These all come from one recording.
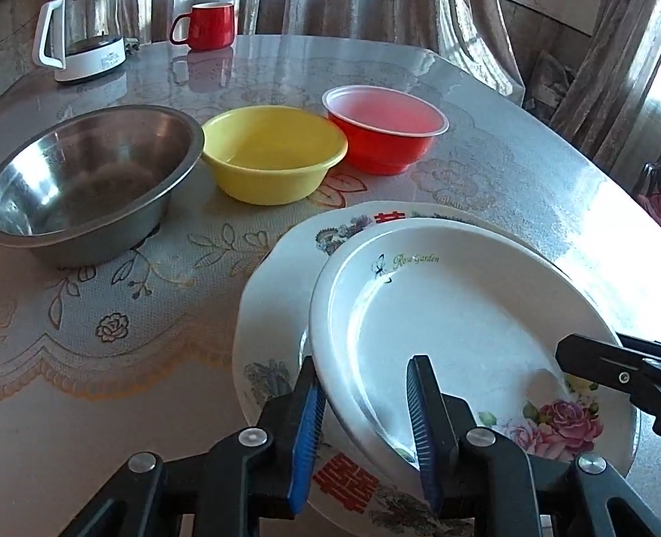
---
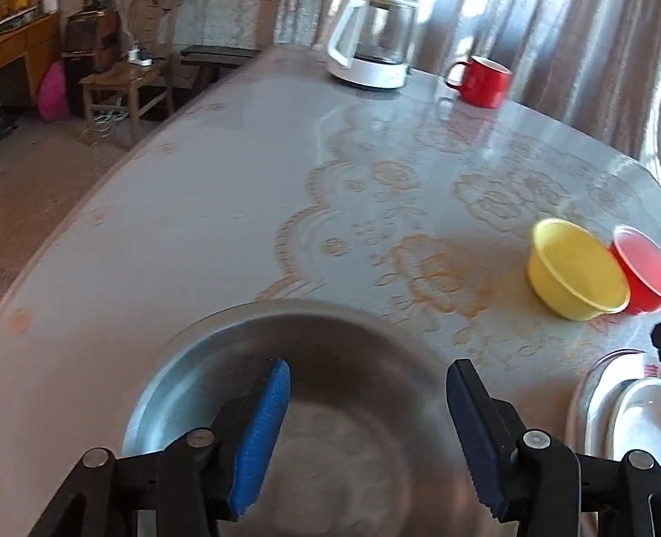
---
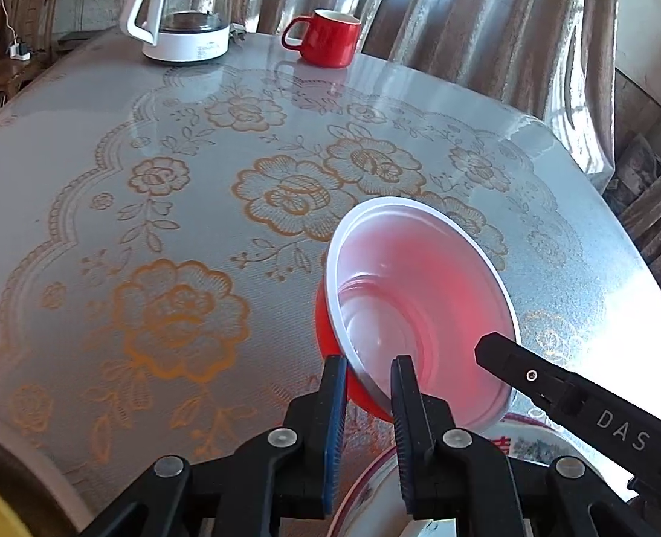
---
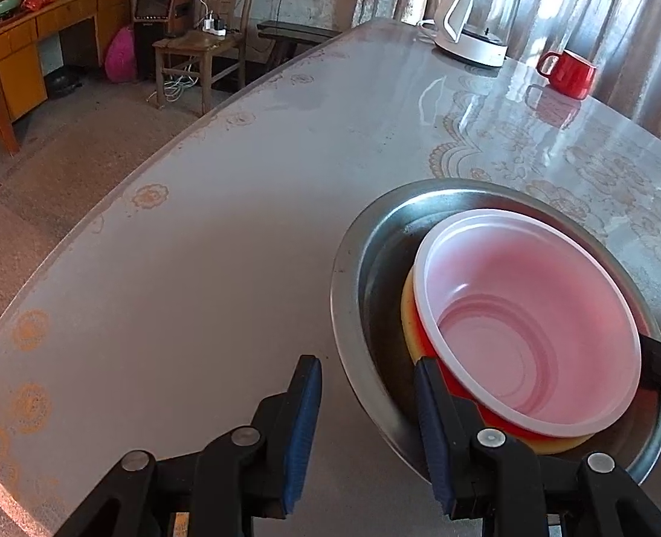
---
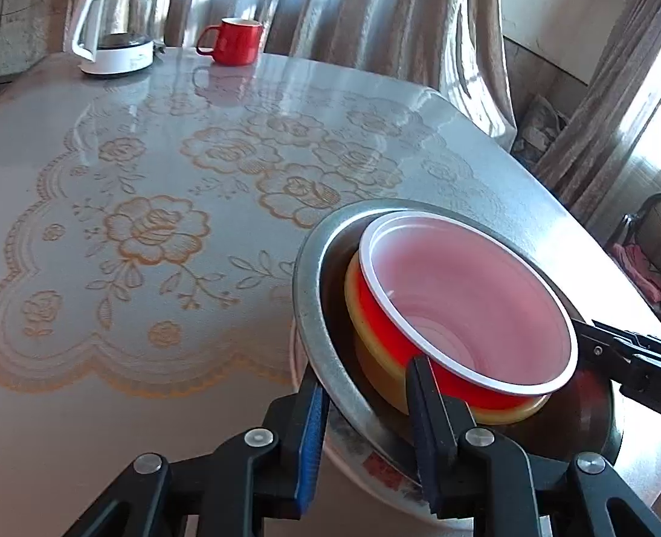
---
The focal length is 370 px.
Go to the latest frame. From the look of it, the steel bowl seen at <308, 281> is 0.134 m from the camera.
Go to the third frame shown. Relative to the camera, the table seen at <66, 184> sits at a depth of 0.258 m.
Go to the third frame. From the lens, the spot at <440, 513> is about 0.059 m away.
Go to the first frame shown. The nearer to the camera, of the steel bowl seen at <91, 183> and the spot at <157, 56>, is the steel bowl seen at <91, 183>.
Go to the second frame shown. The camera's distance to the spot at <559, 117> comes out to 1.452 m.
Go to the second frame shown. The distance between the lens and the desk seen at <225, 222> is 0.301 m.
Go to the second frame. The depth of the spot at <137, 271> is 0.253 m.
